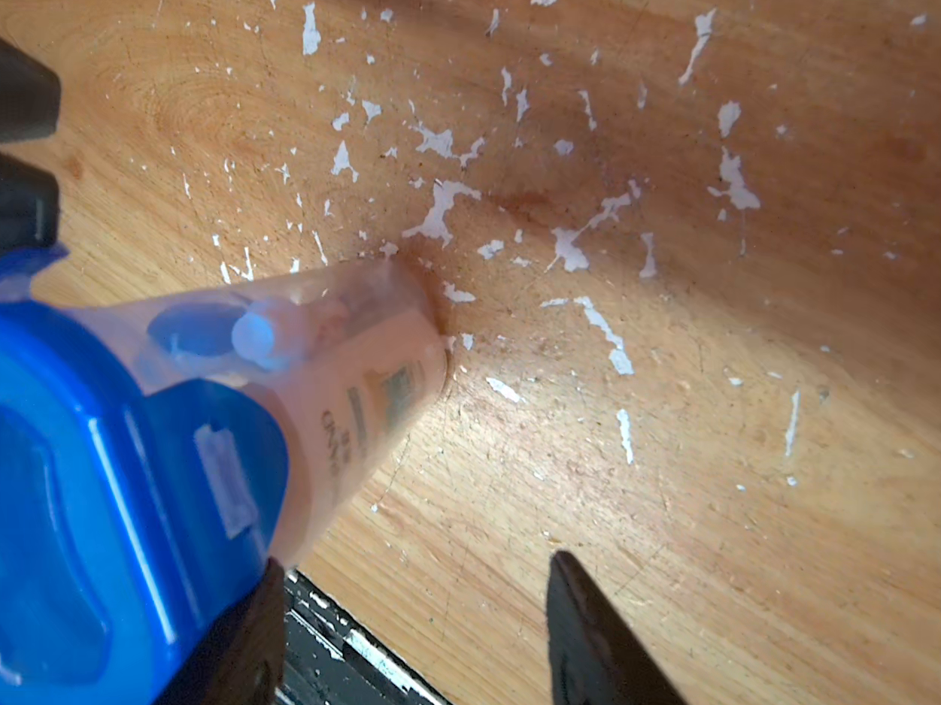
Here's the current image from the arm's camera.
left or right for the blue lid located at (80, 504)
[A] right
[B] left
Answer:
B
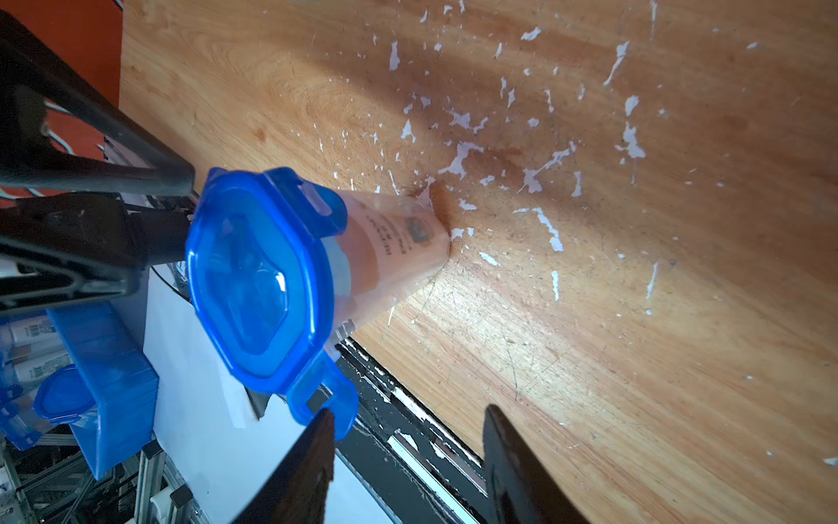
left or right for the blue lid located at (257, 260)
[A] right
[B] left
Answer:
B
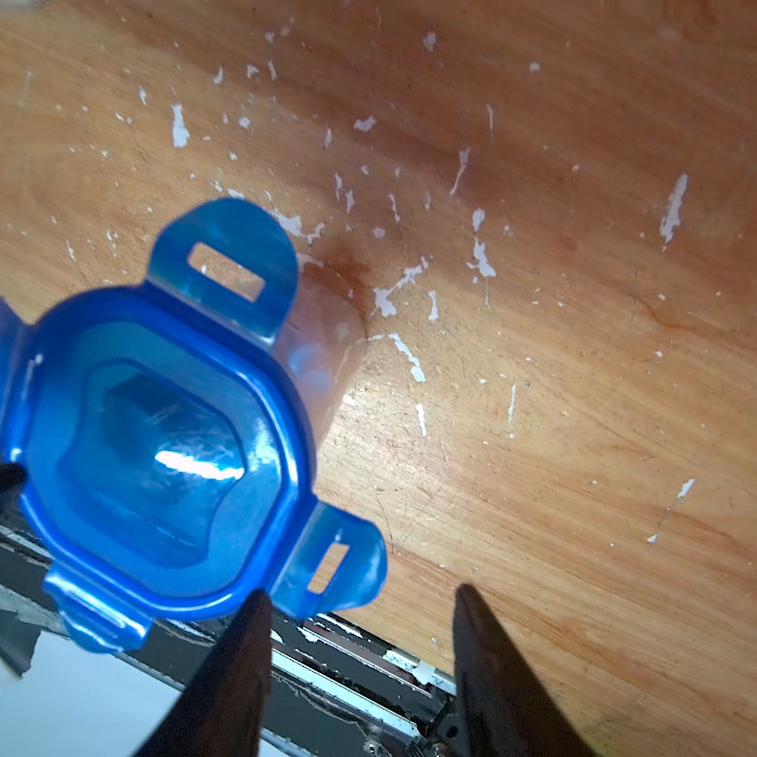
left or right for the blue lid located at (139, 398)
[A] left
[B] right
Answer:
A
